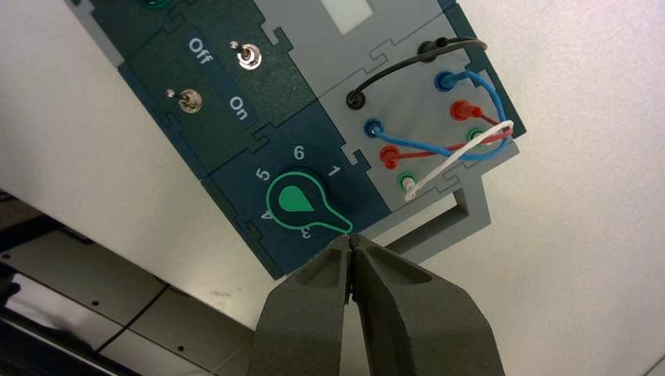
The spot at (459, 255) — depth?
About 34.7 centimetres from the camera.
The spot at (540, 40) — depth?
About 29.1 centimetres from the camera.
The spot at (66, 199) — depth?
About 36.5 centimetres from the camera.
